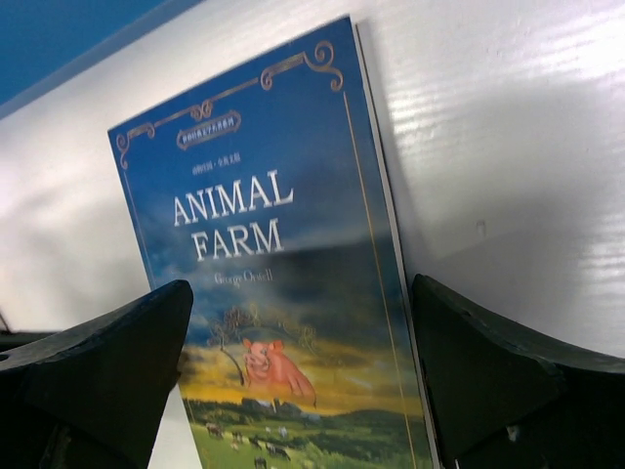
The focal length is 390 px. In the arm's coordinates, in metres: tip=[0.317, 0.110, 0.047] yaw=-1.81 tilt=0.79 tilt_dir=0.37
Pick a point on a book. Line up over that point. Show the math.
Book: pixel (252, 176)
Going straight down, the gripper lands at: (306, 283)
Error right in the picture ≈ -0.025 m
Error up in the picture ≈ 0.041 m
Picture right, in the arm's axes = (cos(yaw), sin(yaw)) = (cos(-1.81), sin(-1.81)) = (-0.237, -0.972)
Picture up, in the arm's axes = (-sin(yaw), cos(yaw)) = (0.972, -0.237)
Move = error right × picture right + error up × picture up = -0.025 × (-0.237, -0.972) + 0.041 × (0.972, -0.237) = (0.046, 0.015) m
Target = tip + move = (0.317, 0.110) + (0.046, 0.015) = (0.363, 0.125) m
Distance to move = √(0.046² + 0.015²) = 0.048 m
Lined up before moving (within 0.02 m)? 0.048 ≥ 0.02, so no
